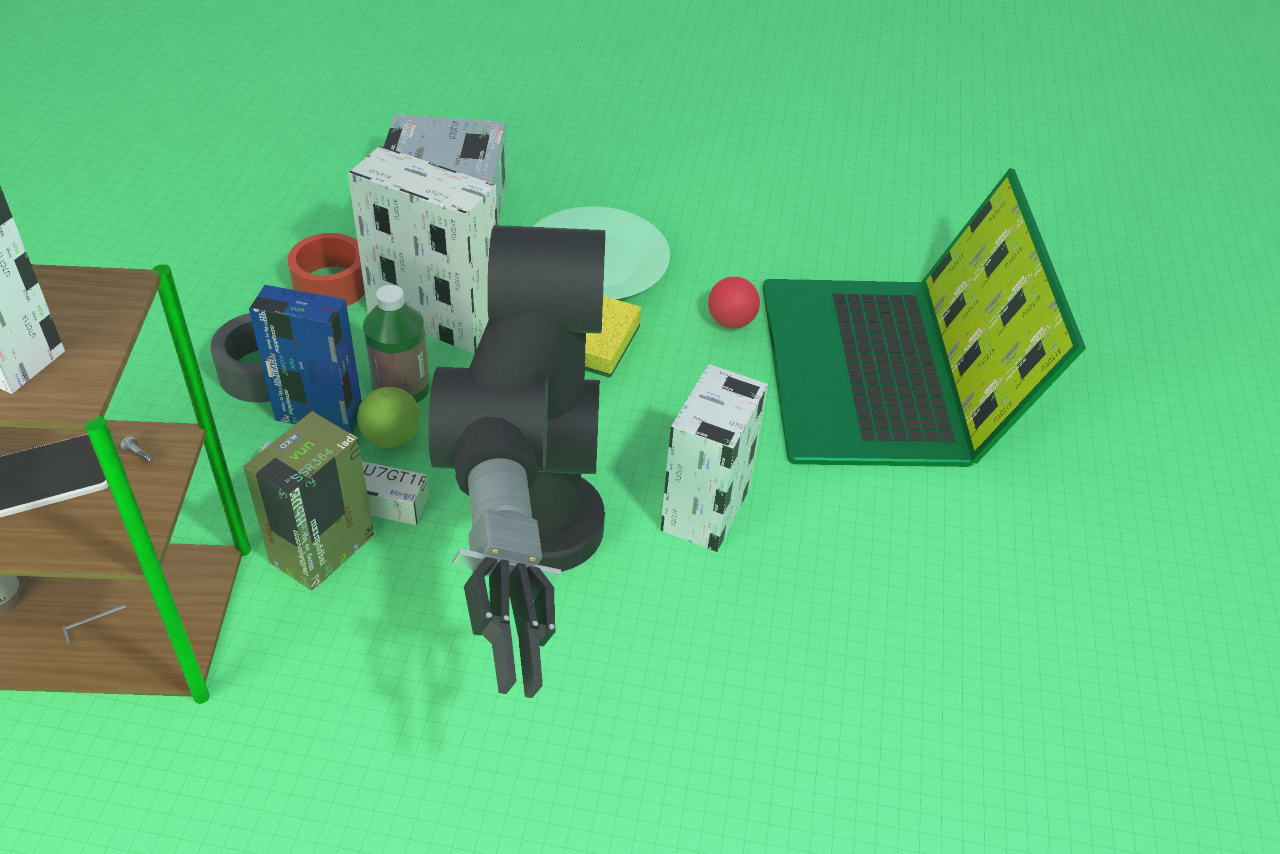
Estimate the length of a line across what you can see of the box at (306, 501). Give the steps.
Actual size ≈ 11.0 cm
Endpoints: (257, 515), (365, 486)
Size in the image = √((365 − 257)² + (515 − 486)²) = 112 px
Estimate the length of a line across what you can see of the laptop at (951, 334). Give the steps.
Actual size ≈ 34.6 cm
Endpoints: (781, 412), (1060, 285)
Size in the image = √((1060 − 781)² + (412 − 285)²) = 307 px
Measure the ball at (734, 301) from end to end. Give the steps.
Actual size ≈ 6.5 cm
Endpoints: (734, 276), (734, 328)
Size in the image = 328 − 276 = 52 px
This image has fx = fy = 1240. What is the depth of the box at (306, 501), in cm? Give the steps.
Depth = focal length × actual size / size in the image = 1240 × 11.0 / 112 = 121.8 cm
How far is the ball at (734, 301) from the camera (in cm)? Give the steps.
Depth = focal length × actual size / size in the image = 1240 × 6.5 / 52 = 155.0 cm
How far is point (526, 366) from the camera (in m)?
1.119
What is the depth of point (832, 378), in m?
1.529
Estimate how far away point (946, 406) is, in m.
1.505
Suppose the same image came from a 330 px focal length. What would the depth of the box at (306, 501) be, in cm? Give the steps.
Depth = focal length × actual size / size in the image = 330 × 11.0 / 112 = 32.4 cm
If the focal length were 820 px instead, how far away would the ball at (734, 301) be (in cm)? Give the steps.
Depth = focal length × actual size / size in the image = 820 × 6.5 / 52 = 102.5 cm
